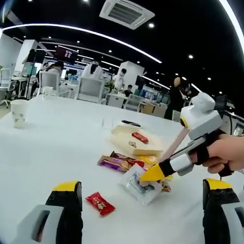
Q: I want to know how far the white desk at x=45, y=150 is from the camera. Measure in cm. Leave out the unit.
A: 24.7
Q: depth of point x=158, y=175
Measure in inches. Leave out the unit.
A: 6.8
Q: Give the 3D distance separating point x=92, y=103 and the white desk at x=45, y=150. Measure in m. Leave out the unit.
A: 0.799
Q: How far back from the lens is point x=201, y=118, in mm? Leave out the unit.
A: 162
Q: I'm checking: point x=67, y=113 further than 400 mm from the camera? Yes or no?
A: yes
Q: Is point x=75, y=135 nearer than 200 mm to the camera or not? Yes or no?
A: no
